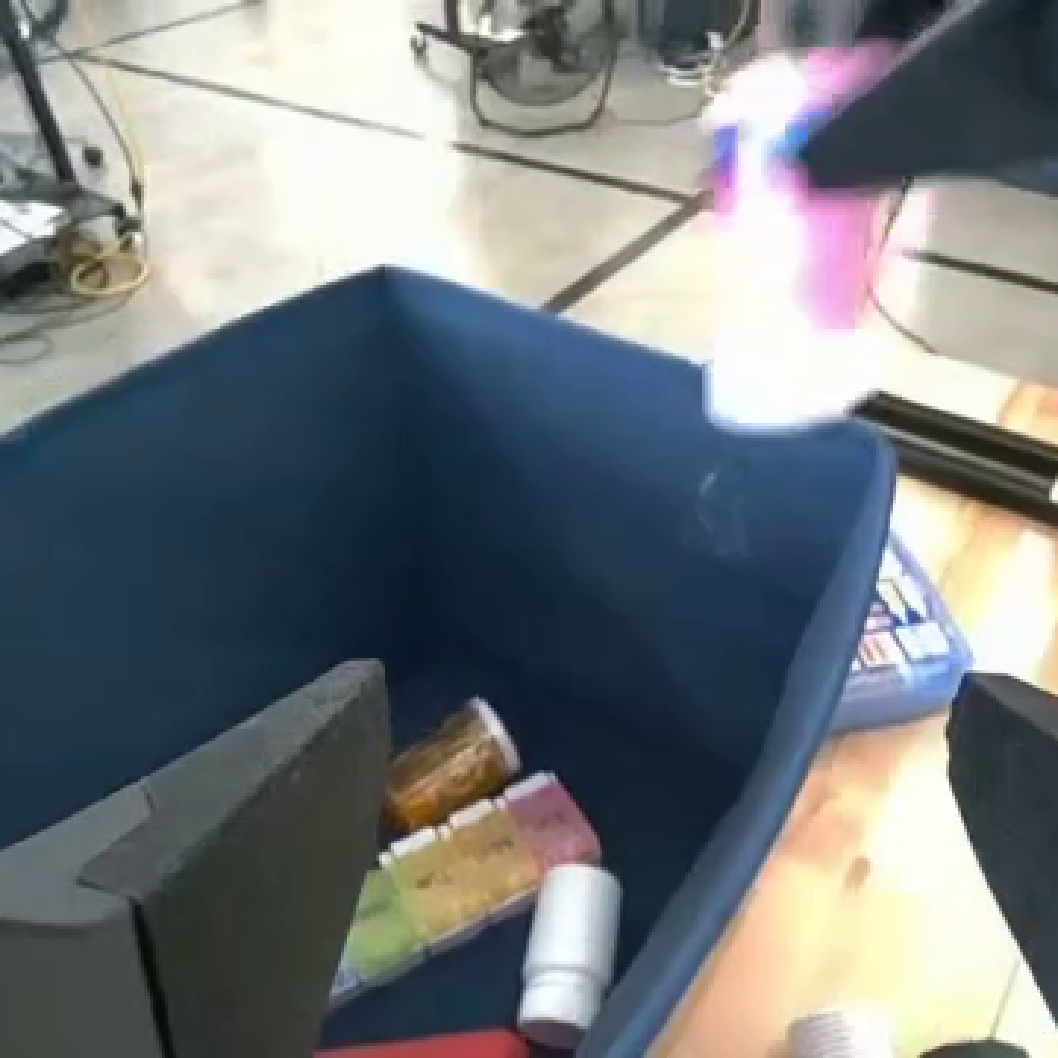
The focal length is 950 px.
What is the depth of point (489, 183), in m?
3.256
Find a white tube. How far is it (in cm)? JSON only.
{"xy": [577, 909], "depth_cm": 43.5}
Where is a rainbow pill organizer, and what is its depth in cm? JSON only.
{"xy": [909, 665], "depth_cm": 54.3}
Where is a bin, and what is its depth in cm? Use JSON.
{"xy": [412, 480], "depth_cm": 50.8}
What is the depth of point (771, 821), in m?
0.238
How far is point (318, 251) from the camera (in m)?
2.926
